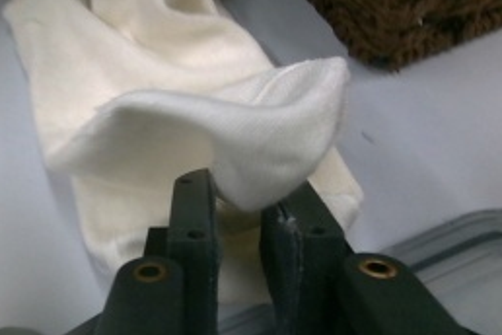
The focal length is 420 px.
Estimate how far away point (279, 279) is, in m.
0.081
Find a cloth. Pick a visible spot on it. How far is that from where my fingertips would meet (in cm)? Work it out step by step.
Where the fingertips would meet: at (233, 203), depth ≈ 11.2 cm
Cloth: at (178, 111), depth ≈ 9.3 cm
Forward = object depth - fingertip depth = 9.3 - 11.2 = -1.9 cm
Right of the fingertips ≈ -1.4 cm
Down from the fingertips ≈ -2.1 cm
Total distance = √(forward² + right² + down²) = √((-1.9)² + (-1.4)² + (-2.1)²) = 3.2 cm
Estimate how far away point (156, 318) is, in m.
0.058
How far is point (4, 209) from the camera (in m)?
0.135
